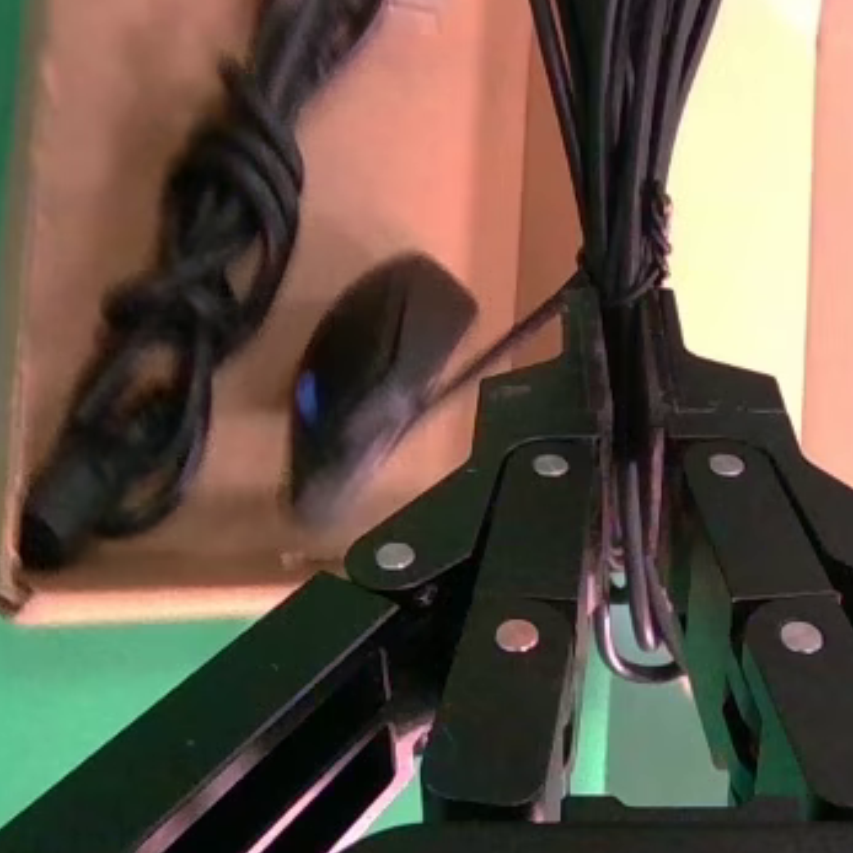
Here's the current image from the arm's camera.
### How wide is the mouse at (401, 315), for grasping purposes? Roughly is fine.
4cm.

### Give me a length estimate for the mouse at (401, 315). Roughly is fine.
9cm.

### Need depth of the mouse at (401, 315) from the camera. Roughly is fine.
34cm.

